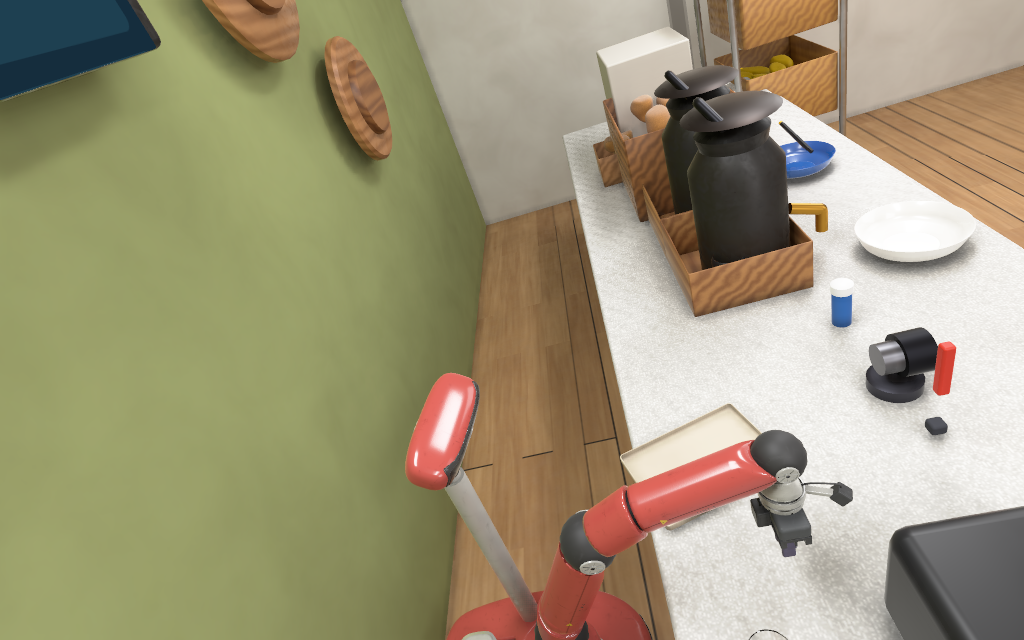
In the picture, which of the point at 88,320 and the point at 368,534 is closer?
the point at 88,320

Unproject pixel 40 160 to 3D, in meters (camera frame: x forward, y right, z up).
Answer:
(0.939, -0.783, 0.265)

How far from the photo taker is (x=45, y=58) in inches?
32.40

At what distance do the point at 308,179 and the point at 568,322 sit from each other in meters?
1.76

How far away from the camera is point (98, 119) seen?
107.8cm

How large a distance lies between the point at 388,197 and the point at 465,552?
5.066 feet

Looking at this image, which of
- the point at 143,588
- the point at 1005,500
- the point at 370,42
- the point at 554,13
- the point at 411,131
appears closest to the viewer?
the point at 143,588

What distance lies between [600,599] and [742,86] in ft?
9.02

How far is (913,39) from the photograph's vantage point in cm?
387.7

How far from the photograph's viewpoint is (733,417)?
1335 mm

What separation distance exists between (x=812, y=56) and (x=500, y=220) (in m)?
2.41

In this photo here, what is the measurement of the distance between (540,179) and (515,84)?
0.73 meters

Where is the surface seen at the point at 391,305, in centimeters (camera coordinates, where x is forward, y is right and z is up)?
(225.5, -48.1, 5.8)

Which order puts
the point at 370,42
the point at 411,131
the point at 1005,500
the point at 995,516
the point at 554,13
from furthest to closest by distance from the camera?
the point at 554,13 → the point at 411,131 → the point at 370,42 → the point at 1005,500 → the point at 995,516

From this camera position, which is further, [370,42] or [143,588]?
[370,42]

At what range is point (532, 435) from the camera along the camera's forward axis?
259.9cm

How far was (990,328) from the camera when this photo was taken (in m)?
1.31

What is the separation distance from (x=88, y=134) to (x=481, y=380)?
86.49 inches

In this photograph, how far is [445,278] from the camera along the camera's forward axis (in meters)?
3.10

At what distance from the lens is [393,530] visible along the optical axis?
179.4 cm

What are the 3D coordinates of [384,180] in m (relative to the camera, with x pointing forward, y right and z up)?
(2.552, -0.575, 0.629)

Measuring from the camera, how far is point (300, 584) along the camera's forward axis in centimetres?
129.8

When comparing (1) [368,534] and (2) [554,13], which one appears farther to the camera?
(2) [554,13]
